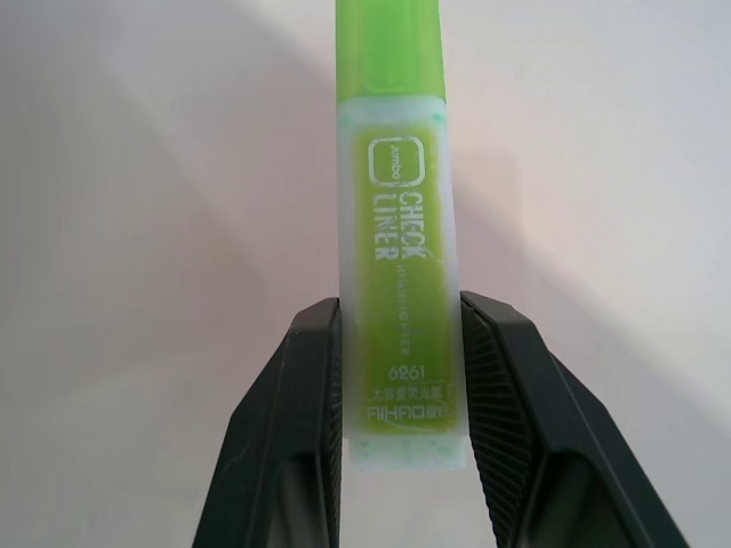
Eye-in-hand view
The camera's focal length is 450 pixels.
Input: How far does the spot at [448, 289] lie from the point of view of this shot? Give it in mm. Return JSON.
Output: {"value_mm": 86}
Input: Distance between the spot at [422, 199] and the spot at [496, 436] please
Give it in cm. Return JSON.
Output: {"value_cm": 4.5}
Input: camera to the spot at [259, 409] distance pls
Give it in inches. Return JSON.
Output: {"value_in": 2.5}
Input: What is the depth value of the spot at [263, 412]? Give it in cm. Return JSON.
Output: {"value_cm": 6.4}
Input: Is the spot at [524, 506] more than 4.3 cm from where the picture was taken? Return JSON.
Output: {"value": true}
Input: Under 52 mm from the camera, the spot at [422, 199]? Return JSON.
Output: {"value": false}
